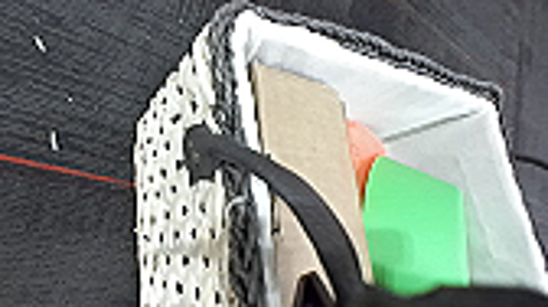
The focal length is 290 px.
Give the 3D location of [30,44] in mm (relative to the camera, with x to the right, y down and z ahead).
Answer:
(-217, -106, 263)

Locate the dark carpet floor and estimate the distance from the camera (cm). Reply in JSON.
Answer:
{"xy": [73, 99], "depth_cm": 27.8}

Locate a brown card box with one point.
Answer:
(301, 155)

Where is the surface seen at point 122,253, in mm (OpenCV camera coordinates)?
(-150, 93, 295)

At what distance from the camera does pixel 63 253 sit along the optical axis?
27.0 centimetres

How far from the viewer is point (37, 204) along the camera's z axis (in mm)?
261

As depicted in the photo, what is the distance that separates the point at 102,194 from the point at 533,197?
1114 millimetres

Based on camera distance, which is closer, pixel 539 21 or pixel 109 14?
pixel 109 14

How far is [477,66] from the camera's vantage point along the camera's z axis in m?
0.702

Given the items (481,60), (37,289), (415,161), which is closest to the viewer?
(37,289)

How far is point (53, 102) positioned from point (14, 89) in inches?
1.16

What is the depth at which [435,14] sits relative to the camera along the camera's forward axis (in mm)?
618

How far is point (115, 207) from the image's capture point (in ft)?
0.965

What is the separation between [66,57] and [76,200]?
5.41 inches

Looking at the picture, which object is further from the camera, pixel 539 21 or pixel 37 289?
pixel 539 21

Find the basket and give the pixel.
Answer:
(171, 217)

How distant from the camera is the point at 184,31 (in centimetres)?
33.8

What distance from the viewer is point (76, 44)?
0.924ft

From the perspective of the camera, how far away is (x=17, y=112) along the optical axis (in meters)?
0.256

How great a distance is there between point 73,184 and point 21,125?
0.217ft

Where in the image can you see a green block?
[412, 217]
